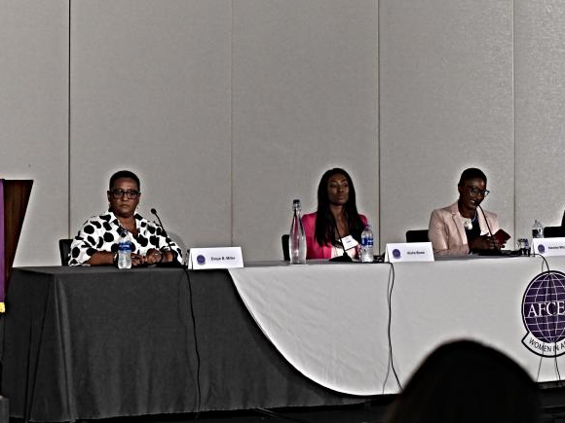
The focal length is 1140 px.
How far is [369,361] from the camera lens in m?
4.30

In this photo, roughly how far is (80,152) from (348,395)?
269 centimetres

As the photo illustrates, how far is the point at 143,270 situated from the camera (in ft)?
13.3

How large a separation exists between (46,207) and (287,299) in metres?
2.55

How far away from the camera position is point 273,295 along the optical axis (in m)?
4.17

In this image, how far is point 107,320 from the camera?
397cm

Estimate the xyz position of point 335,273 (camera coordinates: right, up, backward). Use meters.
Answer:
(0.20, -0.23, -4.25)

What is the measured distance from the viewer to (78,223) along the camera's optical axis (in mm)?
6406

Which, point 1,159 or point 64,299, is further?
point 1,159

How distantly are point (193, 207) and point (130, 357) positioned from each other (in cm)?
273

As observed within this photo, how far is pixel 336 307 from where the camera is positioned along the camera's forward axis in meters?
4.25

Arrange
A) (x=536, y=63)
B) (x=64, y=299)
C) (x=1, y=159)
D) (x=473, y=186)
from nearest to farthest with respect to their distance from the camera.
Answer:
(x=64, y=299)
(x=473, y=186)
(x=1, y=159)
(x=536, y=63)

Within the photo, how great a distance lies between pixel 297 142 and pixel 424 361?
596 cm

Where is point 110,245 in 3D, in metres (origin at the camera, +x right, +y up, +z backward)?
(-0.69, -0.14, -4.64)

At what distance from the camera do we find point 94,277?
3.95 metres

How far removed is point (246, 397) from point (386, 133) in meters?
3.28

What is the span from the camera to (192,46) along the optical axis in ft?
21.7

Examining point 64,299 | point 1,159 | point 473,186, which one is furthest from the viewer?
point 1,159

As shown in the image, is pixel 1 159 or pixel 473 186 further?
pixel 1 159

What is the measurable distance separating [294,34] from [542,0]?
1.86m

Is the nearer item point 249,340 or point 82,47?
point 249,340

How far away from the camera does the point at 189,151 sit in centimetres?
663

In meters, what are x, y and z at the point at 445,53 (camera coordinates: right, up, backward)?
(1.05, 1.01, -7.25)
